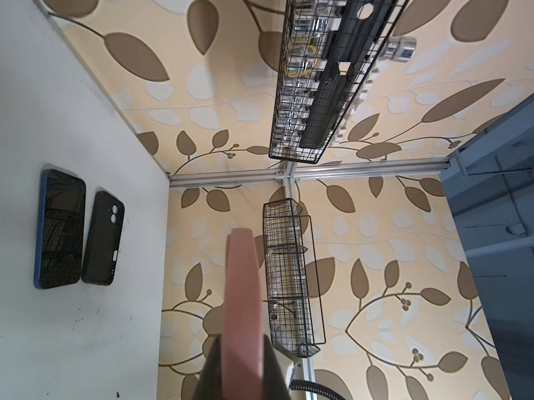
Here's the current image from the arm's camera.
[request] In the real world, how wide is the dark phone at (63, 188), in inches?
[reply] 2.5 in.
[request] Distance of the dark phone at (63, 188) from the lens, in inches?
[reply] 13.3 in.
